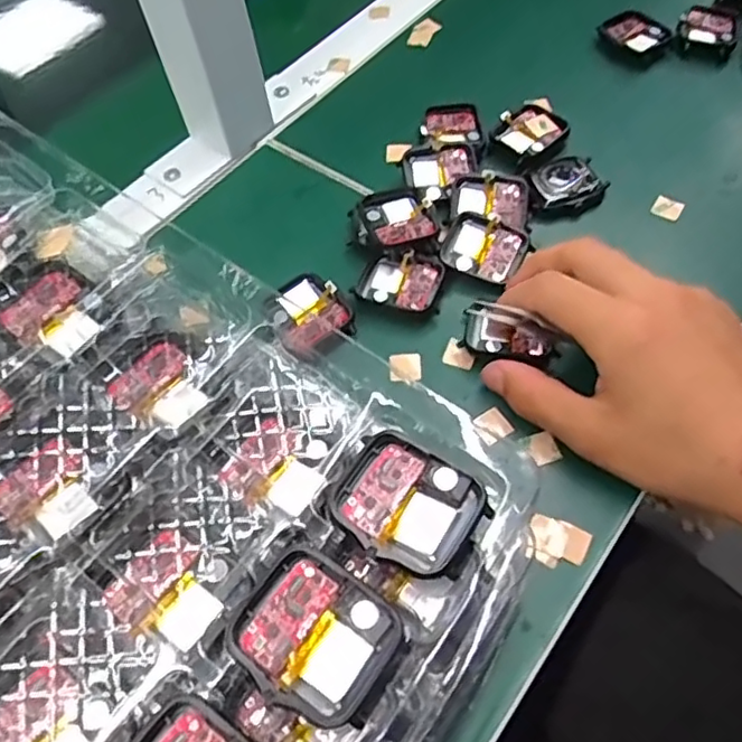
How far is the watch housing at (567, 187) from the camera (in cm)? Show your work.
Opposite edges: (527, 183), (609, 183)
True size ≈ 4.7 cm
Size in pixels = 609 - 527 = 82 px
Focal length ≈ 690 px
Distance from the camera = focal length × true size / size in pixels = 690 × 4.7 / 82 = 39.5 cm
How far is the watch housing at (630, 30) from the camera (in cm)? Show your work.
Opposite edges: (608, 19), (660, 47)
True size ≈ 4.1 cm
Size in pixels = √((660 - 608)² + (47 - 19)²) = 59 px
Distance from the camera = focal length × true size / size in pixels = 690 × 4.1 / 59 = 47.9 cm
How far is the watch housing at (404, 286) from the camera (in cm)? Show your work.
Opposite edges: (364, 270), (440, 290)
True size ≈ 4.2 cm
Size in pixels = √((440 - 364)² + (290 - 270)²) = 79 px
Distance from the camera = focal length × true size / size in pixels = 690 × 4.2 / 79 = 36.7 cm
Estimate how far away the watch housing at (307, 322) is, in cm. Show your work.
Opposite edges: (288, 282), (332, 348)
True size ≈ 4.1 cm
Size in pixels = √((332 - 288)² + (348 - 282)²) = 79 px
Distance from the camera = focal length × true size / size in pixels = 690 × 4.1 / 79 = 35.8 cm
